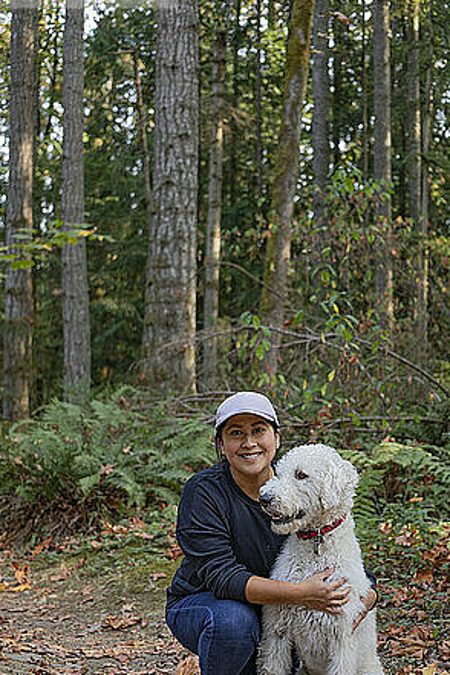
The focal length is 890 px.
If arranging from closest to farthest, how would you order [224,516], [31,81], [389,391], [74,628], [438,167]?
[224,516] < [74,628] < [389,391] < [31,81] < [438,167]

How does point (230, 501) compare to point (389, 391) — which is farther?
point (389, 391)

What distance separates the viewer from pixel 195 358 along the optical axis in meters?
11.2

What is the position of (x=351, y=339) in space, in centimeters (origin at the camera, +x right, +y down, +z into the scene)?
(132, 2, 929)

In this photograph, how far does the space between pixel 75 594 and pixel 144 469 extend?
177 cm

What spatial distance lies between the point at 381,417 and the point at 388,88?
36.8ft

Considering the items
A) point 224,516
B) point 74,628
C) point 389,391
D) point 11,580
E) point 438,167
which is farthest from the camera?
point 438,167

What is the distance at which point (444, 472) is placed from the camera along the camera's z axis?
8.00m

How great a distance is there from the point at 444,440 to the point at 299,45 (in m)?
5.06

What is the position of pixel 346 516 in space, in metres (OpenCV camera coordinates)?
(0.56, 0.82, 4.06)

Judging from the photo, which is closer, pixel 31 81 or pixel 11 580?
pixel 11 580

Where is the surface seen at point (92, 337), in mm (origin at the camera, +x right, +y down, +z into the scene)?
(-3362, 3, 22784)

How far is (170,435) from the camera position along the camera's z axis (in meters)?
9.56

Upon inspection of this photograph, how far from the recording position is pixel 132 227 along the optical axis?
22.3 metres

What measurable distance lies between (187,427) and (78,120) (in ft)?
29.9

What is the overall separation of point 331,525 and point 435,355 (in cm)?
1041

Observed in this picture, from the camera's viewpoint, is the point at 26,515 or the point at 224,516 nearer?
the point at 224,516

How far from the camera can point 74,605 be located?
24.2 ft

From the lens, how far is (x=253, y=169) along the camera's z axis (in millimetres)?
25901

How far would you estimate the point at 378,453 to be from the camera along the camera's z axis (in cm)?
807

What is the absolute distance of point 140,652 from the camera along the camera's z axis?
611 centimetres

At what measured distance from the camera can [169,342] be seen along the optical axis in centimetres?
1086

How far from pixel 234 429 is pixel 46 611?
3.69 metres
